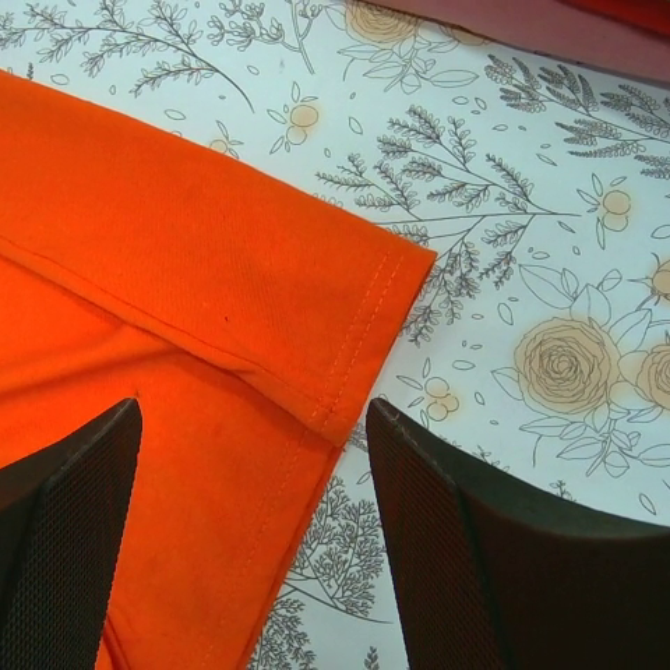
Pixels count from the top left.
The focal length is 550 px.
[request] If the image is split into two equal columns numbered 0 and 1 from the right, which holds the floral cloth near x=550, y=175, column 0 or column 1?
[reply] Column 0.
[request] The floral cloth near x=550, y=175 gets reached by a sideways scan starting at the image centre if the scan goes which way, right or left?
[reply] Right.
